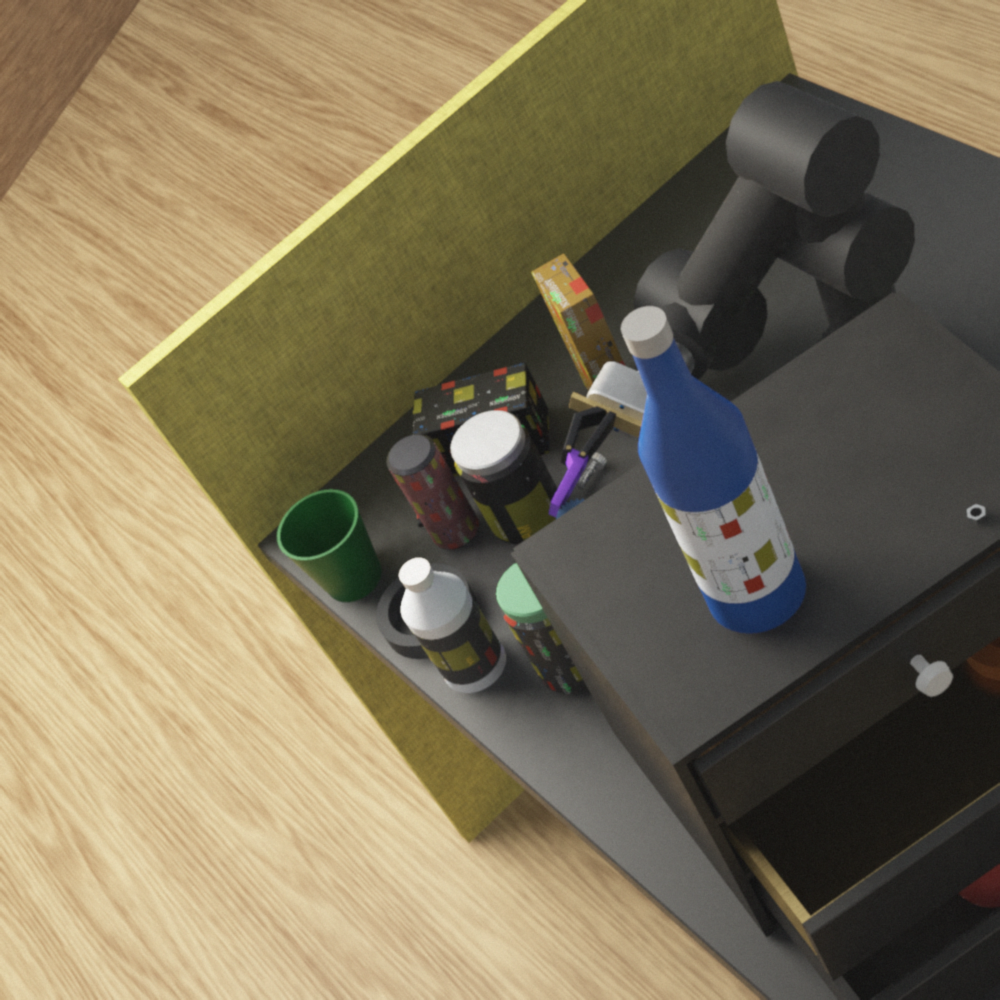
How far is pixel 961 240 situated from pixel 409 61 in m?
2.04

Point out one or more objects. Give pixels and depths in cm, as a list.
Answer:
- bottle [712, 486]: 123.7 cm
- cup [324, 531]: 193.1 cm

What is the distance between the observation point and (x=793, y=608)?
4.457ft

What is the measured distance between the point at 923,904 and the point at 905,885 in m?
0.04

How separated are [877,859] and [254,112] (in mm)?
2781

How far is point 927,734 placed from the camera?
1.47 m

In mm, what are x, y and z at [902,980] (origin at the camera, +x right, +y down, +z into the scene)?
(301, 359, 1362)

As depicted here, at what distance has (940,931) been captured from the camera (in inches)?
57.40

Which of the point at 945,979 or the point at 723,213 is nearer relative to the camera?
the point at 945,979

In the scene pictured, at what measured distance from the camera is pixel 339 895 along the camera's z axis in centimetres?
253.4

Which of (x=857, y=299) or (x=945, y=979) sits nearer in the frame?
(x=945, y=979)

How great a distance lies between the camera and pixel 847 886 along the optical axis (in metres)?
1.41

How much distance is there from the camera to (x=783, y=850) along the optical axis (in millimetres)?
1448

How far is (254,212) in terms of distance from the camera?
11.860 ft

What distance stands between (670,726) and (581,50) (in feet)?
3.04

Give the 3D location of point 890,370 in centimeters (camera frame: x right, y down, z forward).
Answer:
(31.7, -10.5, 147.8)

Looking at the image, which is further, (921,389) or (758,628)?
(921,389)

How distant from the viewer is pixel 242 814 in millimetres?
2682
